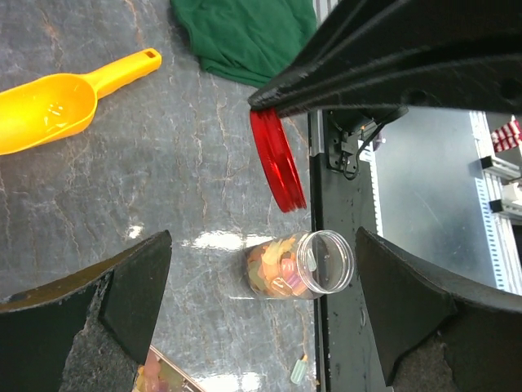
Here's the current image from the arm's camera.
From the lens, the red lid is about 15 centimeters away.
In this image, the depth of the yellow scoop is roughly 32 centimeters.
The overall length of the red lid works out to 5 centimeters.
